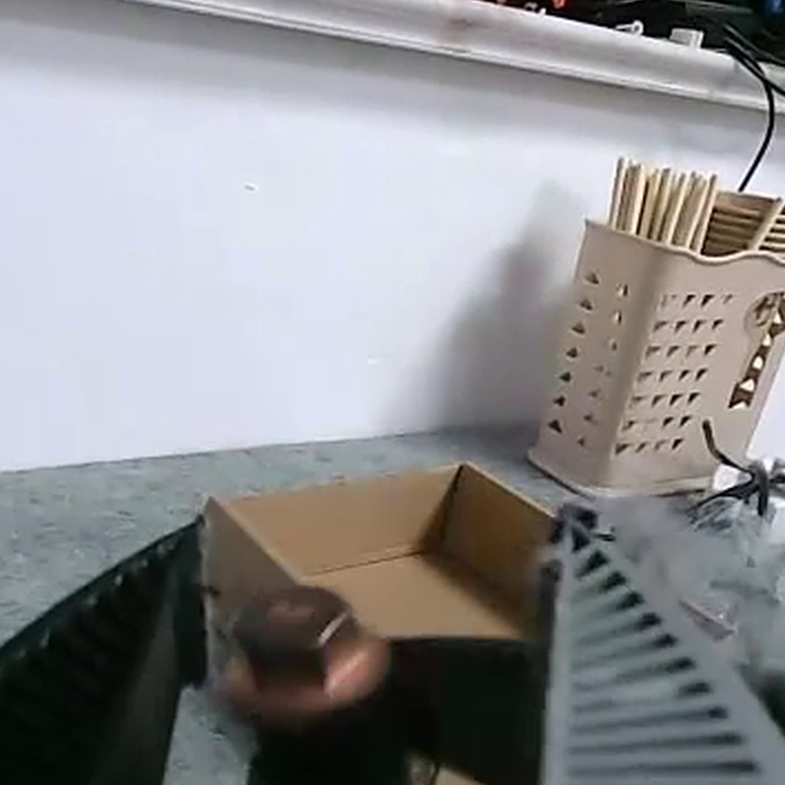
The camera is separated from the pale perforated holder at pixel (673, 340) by 54 cm.
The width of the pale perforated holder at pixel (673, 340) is 12 cm.
